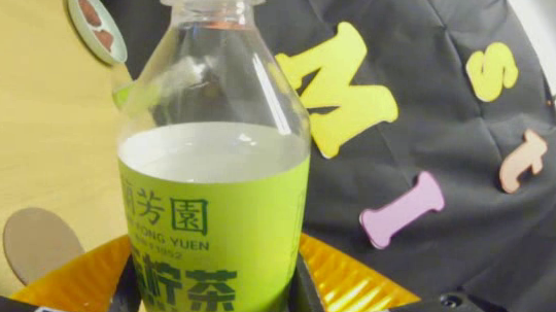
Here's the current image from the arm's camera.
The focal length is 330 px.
Question: Give an estimate of the distance between point (266, 160) and point (241, 242). Give it in meters. Answer in JSON.
Answer: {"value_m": 0.029}

Question: What distance is point (447, 138) from the camera at, in meters? Answer in JSON.
Answer: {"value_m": 0.946}

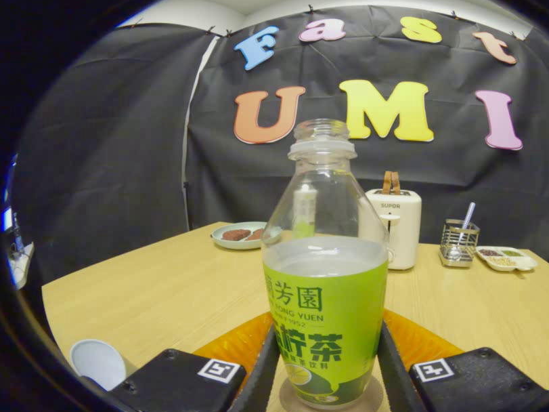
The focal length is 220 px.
Question: Give an estimate of the distance between the wooden table at (175, 294) and the small divided dish at (505, 257). Give it in meters. Answer in JSON.
Answer: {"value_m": 0.735}

Question: What distance is the wooden table at (175, 294) from the camera at, in meters? Answer in JSON.
Answer: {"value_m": 0.339}

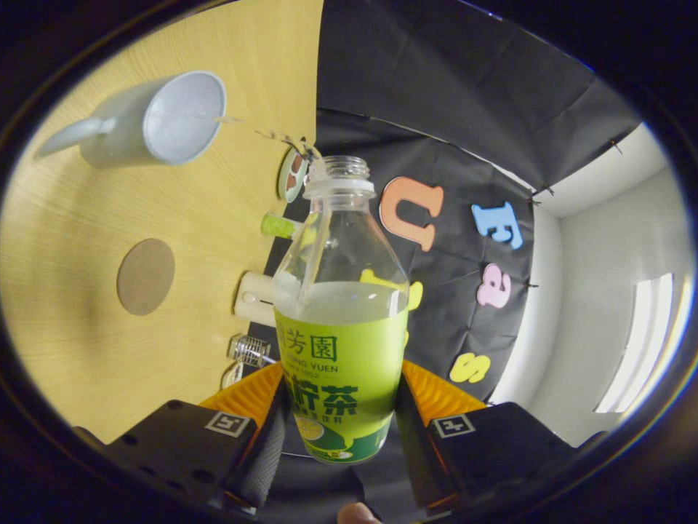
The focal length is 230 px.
Question: Give an estimate of the distance between point (396, 279) and the coaster at (145, 276). Give it in meters. Answer in JSON.
Answer: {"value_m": 0.312}

Question: What distance is point (396, 279) from the camera at, in meters? Answer in JSON.
Answer: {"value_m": 0.093}

